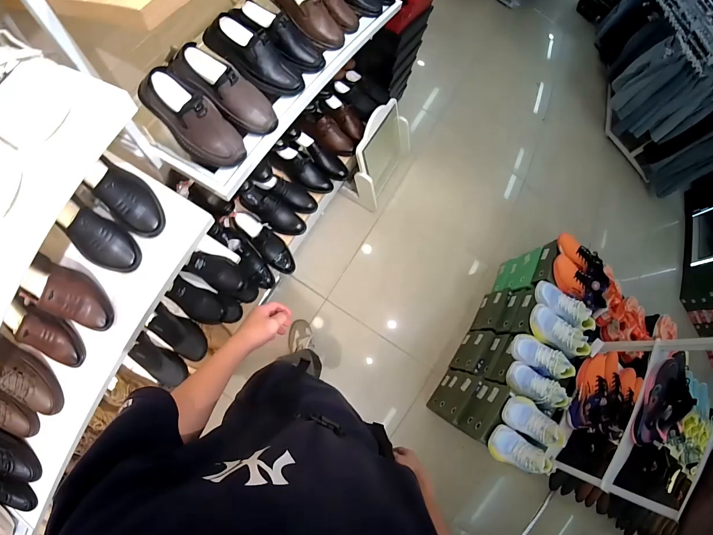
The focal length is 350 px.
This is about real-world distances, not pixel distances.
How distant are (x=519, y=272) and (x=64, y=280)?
1.626 meters

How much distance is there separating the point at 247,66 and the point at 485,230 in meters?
1.656

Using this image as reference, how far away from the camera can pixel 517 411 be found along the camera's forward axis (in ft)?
3.160

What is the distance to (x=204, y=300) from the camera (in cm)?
94.0

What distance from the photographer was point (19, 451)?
431 mm

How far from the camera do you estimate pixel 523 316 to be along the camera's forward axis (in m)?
1.285

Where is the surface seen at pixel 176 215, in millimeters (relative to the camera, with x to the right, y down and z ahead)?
(-366, -114, 655)

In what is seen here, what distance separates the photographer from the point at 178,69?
1.905 feet

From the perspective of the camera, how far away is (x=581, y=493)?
3.045 ft

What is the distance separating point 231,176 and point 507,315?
1.217 metres

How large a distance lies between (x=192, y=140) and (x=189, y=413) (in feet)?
1.680

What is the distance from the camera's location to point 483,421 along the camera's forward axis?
3.385 ft

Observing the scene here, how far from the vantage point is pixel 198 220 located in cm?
66.8

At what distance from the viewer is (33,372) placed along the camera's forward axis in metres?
0.480

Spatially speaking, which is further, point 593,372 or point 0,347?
point 593,372

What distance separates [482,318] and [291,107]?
4.069ft

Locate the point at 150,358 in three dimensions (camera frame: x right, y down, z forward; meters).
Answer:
(-0.574, 0.254, 0.851)

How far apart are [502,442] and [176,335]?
1.044 m

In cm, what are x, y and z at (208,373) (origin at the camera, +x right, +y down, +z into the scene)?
(-21.1, 15.3, 46.2)
